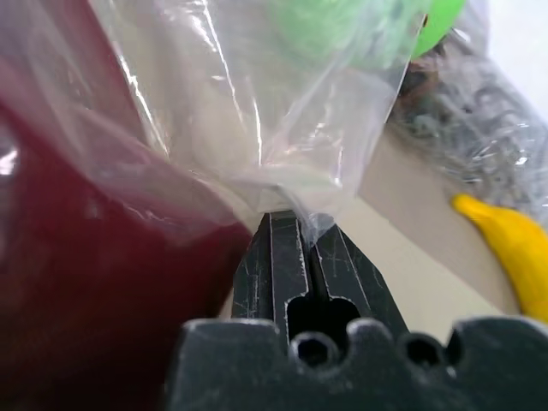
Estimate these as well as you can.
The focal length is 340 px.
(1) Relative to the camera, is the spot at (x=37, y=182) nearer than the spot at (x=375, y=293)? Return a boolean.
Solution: false
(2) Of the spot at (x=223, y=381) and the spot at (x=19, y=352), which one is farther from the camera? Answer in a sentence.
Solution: Ranking the spot at (x=19, y=352) and the spot at (x=223, y=381) by depth, the farther comes out as the spot at (x=19, y=352).
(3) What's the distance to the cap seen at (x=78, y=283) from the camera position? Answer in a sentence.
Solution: From where the picture was taken, the cap seen at (x=78, y=283) is about 78 mm away.
